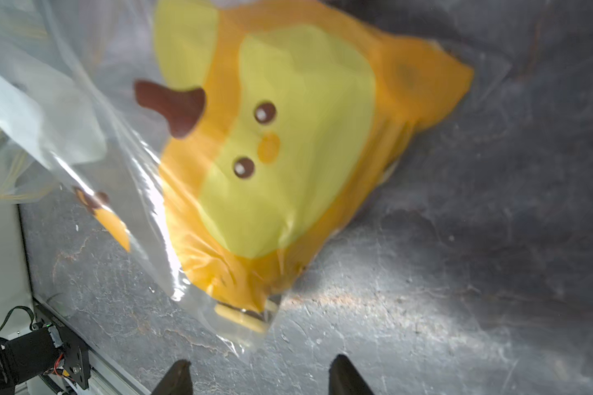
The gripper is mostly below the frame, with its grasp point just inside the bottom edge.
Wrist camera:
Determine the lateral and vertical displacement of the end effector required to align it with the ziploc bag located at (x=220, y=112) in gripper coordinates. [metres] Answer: 0.01 m left / 0.08 m up.
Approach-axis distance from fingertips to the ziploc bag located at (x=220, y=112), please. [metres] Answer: 0.04 m.
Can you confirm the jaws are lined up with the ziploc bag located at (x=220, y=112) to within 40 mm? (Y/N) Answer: N.
